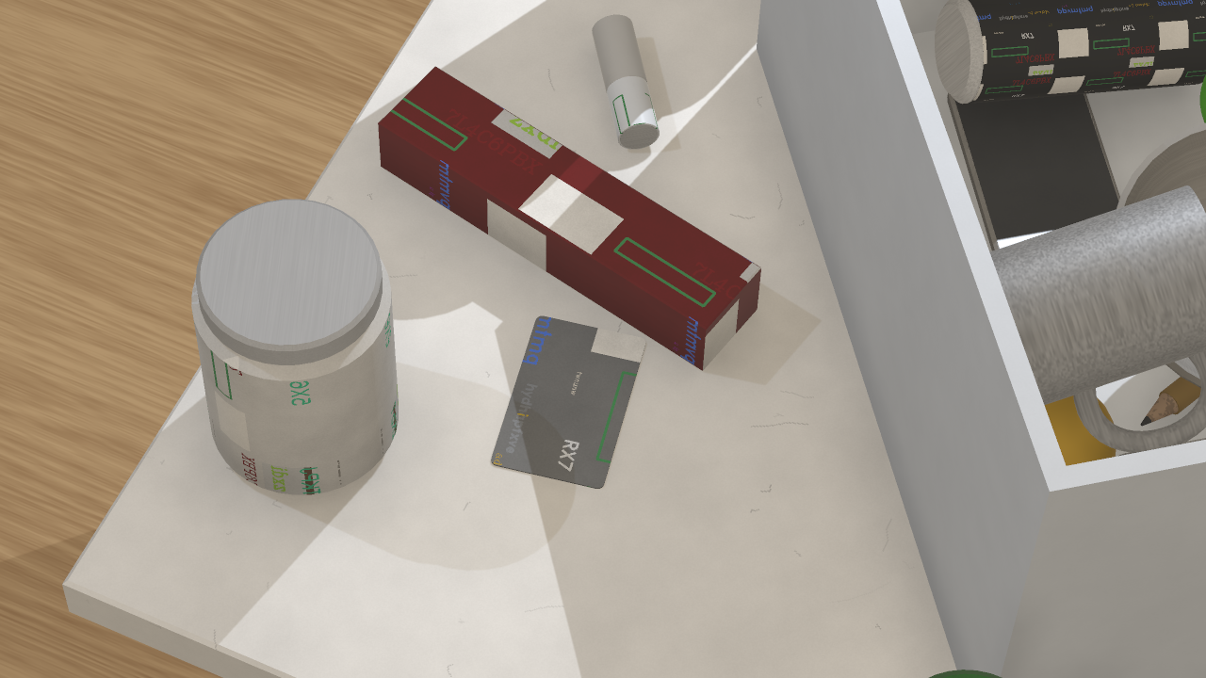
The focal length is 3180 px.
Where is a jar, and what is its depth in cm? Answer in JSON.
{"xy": [297, 347], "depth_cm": 136.3}
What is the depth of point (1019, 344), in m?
1.253
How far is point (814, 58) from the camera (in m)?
1.485
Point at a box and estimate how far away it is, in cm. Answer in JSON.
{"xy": [569, 217], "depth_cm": 150.8}
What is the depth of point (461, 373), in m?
1.502
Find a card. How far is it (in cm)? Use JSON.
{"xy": [568, 402], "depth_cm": 149.3}
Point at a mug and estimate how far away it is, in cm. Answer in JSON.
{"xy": [1114, 307], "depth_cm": 135.9}
